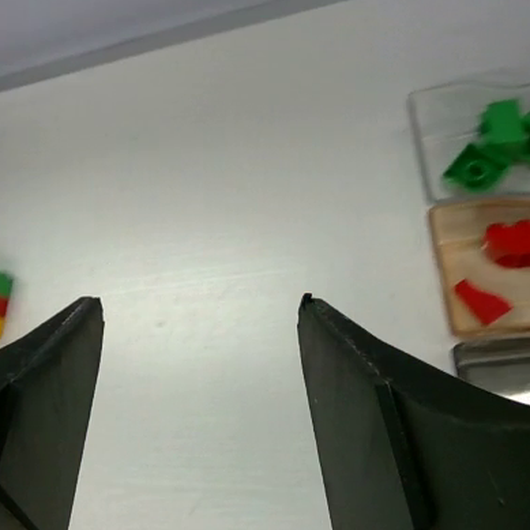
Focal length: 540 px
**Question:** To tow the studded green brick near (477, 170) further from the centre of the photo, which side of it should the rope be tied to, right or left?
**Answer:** right

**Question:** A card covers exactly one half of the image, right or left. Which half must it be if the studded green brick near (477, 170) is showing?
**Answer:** left

